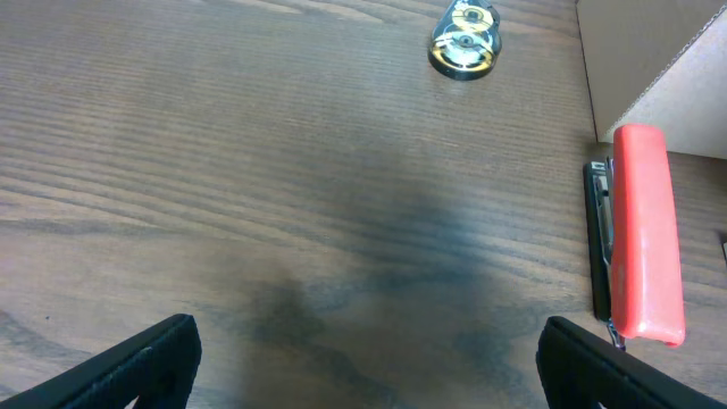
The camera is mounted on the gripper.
Measured sideways from the fingers, the position of the red stapler seen at (648, 233) is 0.121 metres right.
The approach depth from the fingertips to the red stapler seen at (648, 233) is about 0.065 metres.
